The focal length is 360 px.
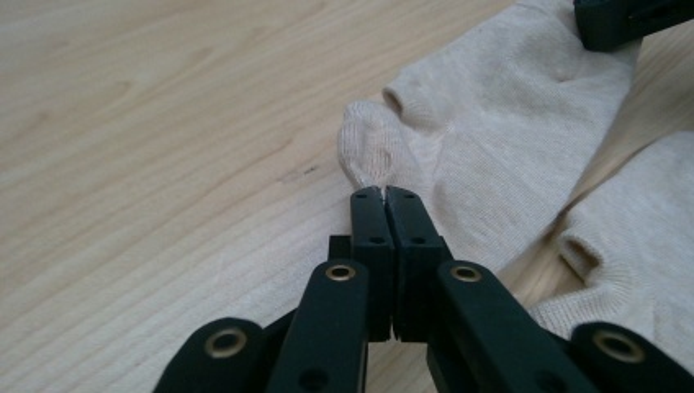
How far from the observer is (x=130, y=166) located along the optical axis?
0.540ft

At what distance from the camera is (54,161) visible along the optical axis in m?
0.17

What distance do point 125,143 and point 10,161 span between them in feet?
0.17

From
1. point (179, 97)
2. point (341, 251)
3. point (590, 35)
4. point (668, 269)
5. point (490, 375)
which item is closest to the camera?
point (490, 375)

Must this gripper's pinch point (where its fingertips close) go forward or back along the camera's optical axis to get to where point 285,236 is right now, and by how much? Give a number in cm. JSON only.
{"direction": "forward", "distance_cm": 3.0}

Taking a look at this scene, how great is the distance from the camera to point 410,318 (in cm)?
7.7

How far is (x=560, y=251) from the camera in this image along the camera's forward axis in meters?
0.14

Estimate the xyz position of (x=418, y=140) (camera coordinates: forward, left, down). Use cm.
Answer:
(14.8, -3.0, -2.4)

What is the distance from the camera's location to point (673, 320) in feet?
0.39

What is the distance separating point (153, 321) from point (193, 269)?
0.073 ft

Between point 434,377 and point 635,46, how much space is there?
0.18 m

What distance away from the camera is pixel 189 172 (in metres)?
0.16

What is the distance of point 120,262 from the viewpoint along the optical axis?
138mm

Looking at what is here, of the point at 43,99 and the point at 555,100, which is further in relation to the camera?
the point at 43,99

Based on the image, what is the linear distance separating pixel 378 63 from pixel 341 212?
10.2cm

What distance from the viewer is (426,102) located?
15.5 centimetres

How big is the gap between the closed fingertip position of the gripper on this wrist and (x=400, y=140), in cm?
3.0

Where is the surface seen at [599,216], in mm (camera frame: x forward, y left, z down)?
(135, -97, 8)

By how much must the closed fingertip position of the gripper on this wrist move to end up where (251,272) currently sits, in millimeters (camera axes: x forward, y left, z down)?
(22, 46, 21)

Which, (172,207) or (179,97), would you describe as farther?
(179,97)

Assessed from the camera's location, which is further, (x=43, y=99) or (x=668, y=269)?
(x=43, y=99)

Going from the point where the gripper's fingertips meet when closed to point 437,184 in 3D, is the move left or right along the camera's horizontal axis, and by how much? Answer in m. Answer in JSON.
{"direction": "right", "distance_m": 0.023}

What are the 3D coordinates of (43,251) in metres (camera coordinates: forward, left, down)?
(0.141, 0.121, 0.022)

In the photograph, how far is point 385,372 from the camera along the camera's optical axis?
0.12 metres

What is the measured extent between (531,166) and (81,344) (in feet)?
0.58

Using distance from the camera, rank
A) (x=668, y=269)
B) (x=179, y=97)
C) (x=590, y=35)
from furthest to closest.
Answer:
1. (x=179, y=97)
2. (x=590, y=35)
3. (x=668, y=269)

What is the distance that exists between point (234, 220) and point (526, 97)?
140 mm
